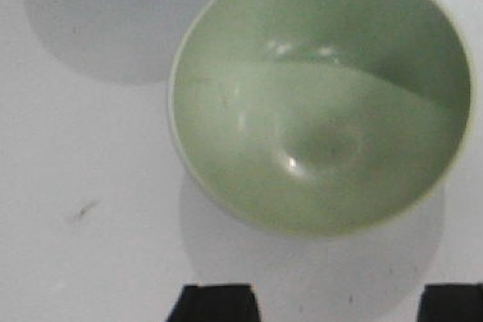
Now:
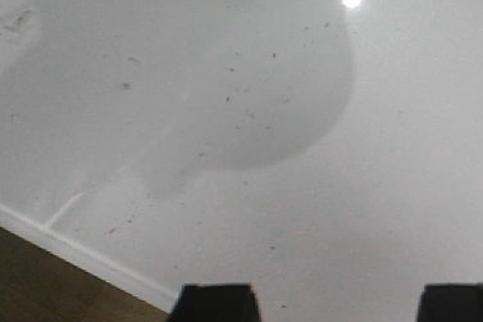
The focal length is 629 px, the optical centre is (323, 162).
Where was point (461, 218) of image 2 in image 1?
out of view
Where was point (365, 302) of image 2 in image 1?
out of view
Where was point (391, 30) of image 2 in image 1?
out of view
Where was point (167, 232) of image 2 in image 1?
out of view
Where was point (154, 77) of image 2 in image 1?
hidden
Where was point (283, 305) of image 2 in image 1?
out of view
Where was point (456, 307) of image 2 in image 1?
on the gripper
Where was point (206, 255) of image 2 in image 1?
out of view
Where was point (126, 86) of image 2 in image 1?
hidden
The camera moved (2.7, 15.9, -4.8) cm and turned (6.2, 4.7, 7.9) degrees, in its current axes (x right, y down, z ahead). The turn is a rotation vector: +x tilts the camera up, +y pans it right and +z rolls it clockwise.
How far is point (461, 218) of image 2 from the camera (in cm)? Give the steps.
In image 1: out of view, so can't triangulate
Depth ≈ 31.5 cm
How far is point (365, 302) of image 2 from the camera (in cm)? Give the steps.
In image 1: out of view, so can't triangulate
Depth ≈ 30.2 cm
